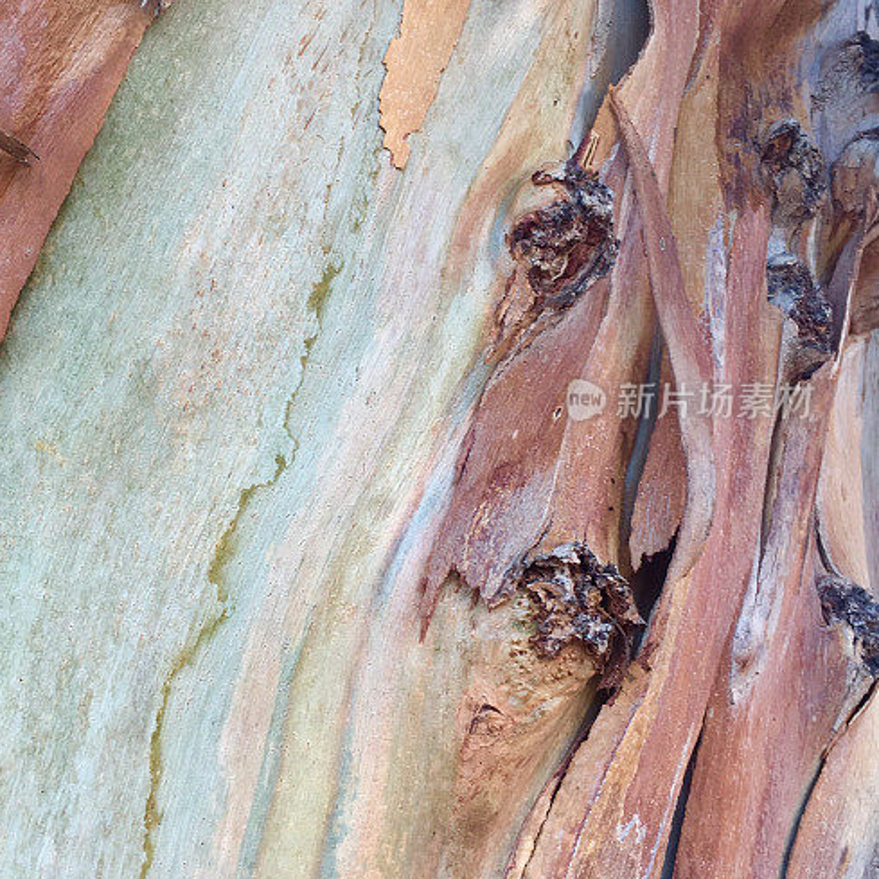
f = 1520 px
Give me the depth of the bark knot at x=577, y=606. In centimetres, please. Just the number. Answer: 41.8
Find the distance between the point at x=347, y=667 and the camera. In centimetres, please. Just the number. Answer: 41.4
is the camera less than 50 centimeters away from the point at x=130, y=523
(Y/N) Answer: Y
How far are the point at x=347, y=667 and the bark knot at x=577, y=606 from each other? In centimetres, please. Just the number. Answer: 6.5
What depth would a depth sensor at the camera report for the point at x=245, y=504? In centimetres, please. Just the number. Answer: 41.5
the depth at the point at x=457, y=279? In centimetres, please. Just the number. Answer: 43.3
how far is it the point at x=130, y=523 to the point at x=457, y=279
In centimetres, please. Just the number. Answer: 11.5
